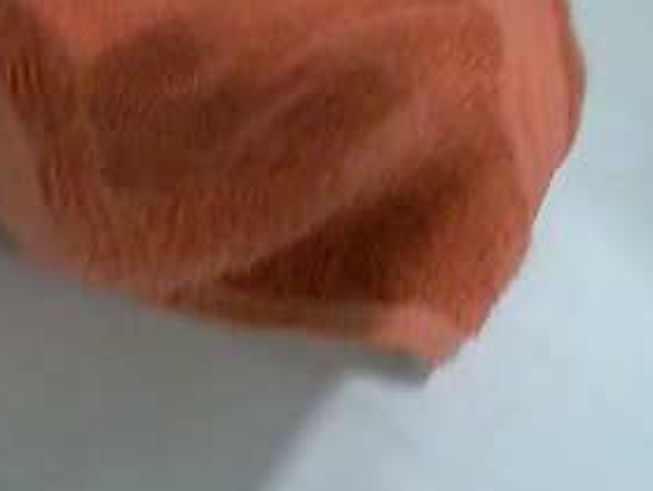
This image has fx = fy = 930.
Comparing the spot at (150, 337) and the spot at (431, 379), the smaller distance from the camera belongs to the spot at (150, 337).
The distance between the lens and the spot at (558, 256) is 10.7 inches.
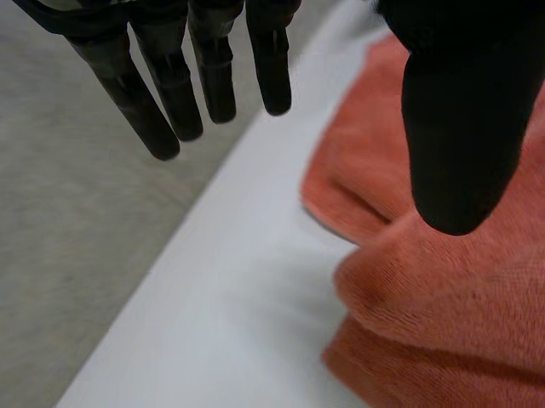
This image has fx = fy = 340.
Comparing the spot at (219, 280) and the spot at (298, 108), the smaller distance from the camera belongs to the spot at (219, 280).
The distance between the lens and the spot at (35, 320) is 19.2 inches.
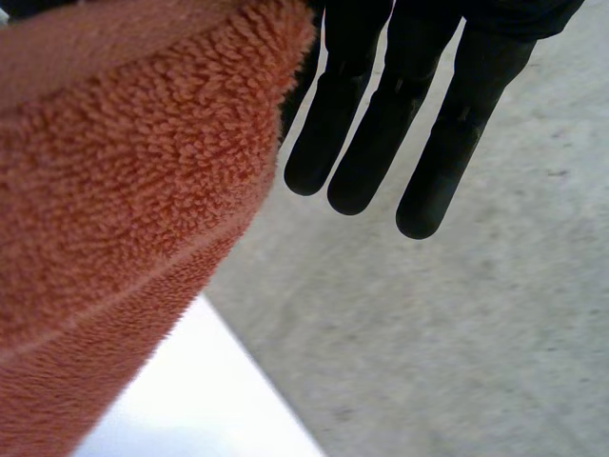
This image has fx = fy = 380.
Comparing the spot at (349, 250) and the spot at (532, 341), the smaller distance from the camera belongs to the spot at (532, 341).
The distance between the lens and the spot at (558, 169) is 21.7 inches.
